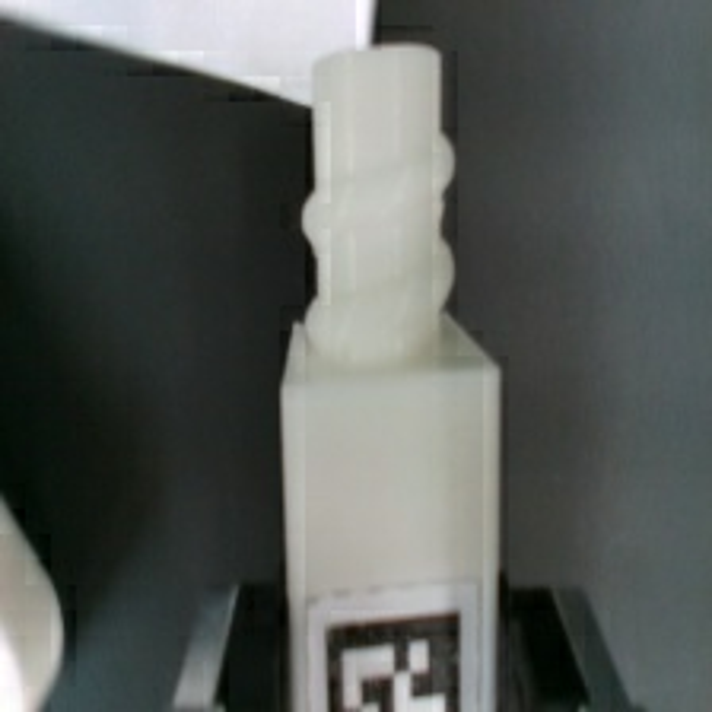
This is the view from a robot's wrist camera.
### How far is pixel x=176, y=580 from where the picture was taken (mm)?
~112 millimeters

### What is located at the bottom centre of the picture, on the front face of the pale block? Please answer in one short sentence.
It is a black-and-white square fiducial marker.

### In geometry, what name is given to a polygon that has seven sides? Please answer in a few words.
A heptagon

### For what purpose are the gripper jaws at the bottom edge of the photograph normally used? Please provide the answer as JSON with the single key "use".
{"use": "grasping and holding objects"}

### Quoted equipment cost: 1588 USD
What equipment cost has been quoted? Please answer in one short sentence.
The quoted equipment cost is 1588 USD.

### Estimate depth: the round threaded peg at pixel x=383, y=192. (Unit: mm)
~68 millimeters

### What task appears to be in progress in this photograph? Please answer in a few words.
Handling a threaded part, possibly for assembly

